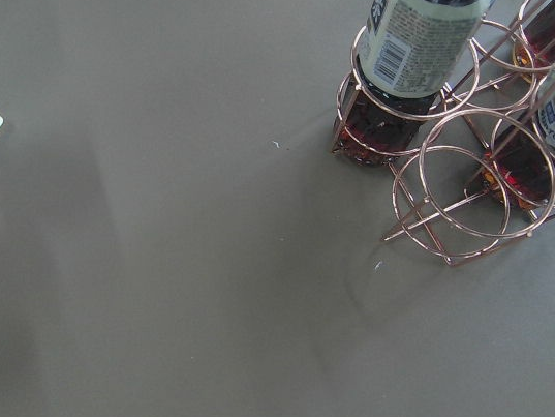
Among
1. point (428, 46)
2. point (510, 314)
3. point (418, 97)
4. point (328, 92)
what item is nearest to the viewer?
point (428, 46)

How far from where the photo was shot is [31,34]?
0.447 m

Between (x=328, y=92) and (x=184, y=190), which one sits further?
(x=328, y=92)

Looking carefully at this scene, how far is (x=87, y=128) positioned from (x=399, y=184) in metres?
0.279

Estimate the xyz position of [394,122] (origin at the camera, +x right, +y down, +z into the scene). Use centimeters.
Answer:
(8.4, -6.2, 35.2)

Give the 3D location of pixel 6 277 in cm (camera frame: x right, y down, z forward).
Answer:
(-21.7, 5.6, 37.6)

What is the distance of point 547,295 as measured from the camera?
1.311ft

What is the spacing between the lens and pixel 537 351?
385 millimetres

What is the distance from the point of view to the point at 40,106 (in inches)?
16.73

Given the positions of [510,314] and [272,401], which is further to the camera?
[510,314]

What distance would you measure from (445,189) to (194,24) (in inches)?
11.01

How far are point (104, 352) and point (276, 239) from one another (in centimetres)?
16.1

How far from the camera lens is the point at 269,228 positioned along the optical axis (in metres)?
0.403

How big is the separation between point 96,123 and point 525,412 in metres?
0.421

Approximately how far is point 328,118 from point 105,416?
12.00 inches

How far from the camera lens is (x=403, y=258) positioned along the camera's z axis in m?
0.402

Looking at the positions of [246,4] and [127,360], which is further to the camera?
[246,4]

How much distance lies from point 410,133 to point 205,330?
21.9cm

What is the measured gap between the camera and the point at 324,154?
42.7 centimetres

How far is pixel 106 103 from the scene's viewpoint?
0.429 metres

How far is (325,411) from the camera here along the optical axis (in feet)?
1.185

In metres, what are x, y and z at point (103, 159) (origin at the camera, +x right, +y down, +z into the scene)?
(-0.151, -0.042, 0.412)

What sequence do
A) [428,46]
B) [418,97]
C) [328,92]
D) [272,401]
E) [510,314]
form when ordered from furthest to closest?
[328,92] > [510,314] > [272,401] > [418,97] > [428,46]
